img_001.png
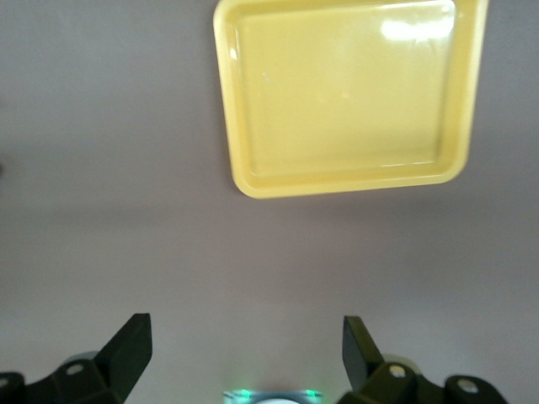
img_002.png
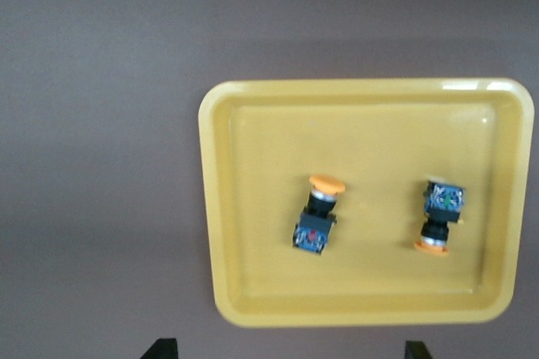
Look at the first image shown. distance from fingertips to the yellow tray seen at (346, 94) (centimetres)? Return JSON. {"answer_cm": 37.7}
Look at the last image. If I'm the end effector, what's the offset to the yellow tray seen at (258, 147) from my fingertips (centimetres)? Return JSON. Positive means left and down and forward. {"left_cm": 5.4, "down_cm": -9.6, "forward_cm": 26.3}
